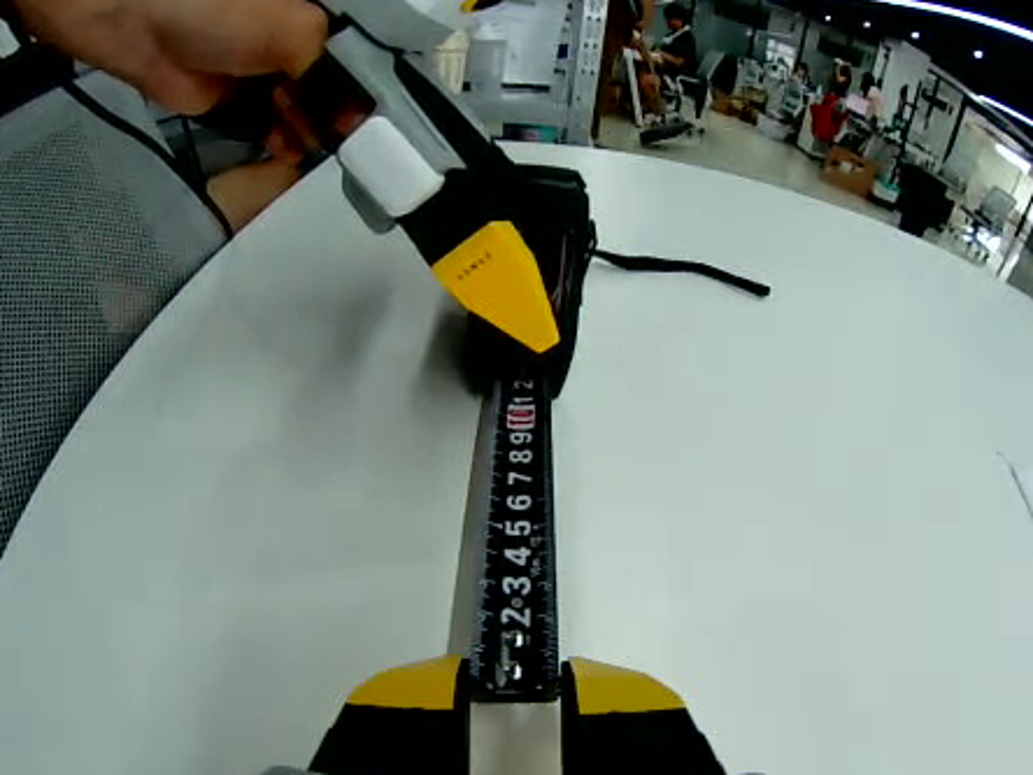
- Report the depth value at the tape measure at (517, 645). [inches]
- 4.6 in
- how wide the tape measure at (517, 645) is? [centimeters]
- 2.0 cm
